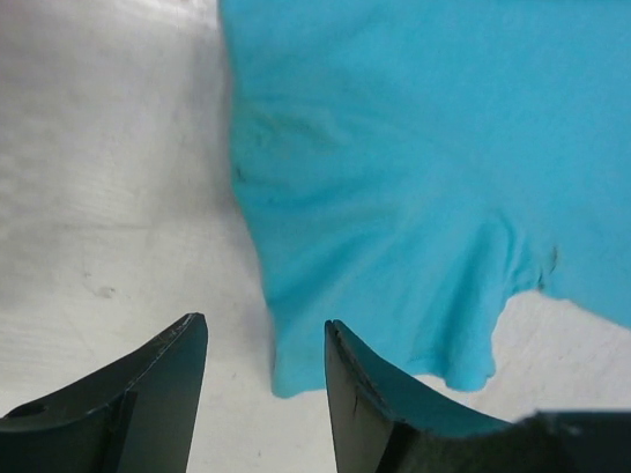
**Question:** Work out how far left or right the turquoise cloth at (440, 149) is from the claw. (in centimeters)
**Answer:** Right: 8.1 cm

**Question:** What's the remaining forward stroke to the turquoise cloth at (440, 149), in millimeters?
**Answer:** 103 mm

